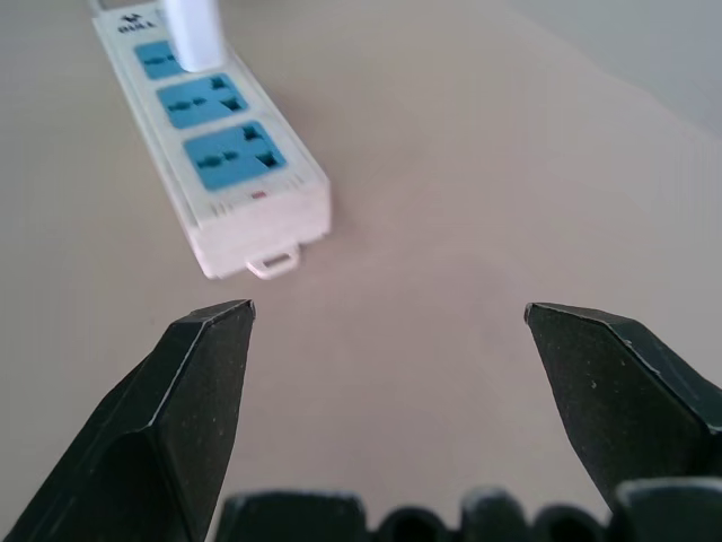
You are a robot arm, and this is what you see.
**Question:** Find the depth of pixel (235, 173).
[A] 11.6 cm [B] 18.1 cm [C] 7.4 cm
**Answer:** B

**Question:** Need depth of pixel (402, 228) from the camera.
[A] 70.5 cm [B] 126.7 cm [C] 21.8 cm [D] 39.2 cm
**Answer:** C

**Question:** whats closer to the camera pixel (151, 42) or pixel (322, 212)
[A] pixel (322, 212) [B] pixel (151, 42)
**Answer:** A

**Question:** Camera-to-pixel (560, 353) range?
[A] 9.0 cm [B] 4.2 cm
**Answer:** A

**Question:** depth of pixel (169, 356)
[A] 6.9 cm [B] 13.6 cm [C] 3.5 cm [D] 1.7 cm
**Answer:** A

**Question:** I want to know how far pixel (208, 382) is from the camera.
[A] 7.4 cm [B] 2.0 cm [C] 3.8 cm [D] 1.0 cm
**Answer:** A

